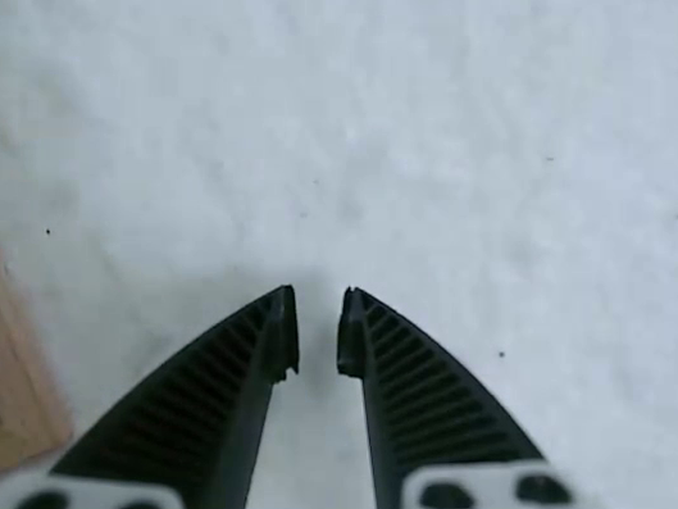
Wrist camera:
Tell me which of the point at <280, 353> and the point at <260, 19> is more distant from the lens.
The point at <260, 19> is deeper.
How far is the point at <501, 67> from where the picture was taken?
I'd say 15.7 cm.
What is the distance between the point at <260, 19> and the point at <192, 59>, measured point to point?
Looks like 2.1 cm.
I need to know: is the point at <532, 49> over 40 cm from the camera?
no
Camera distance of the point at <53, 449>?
14.0 cm, roughly.
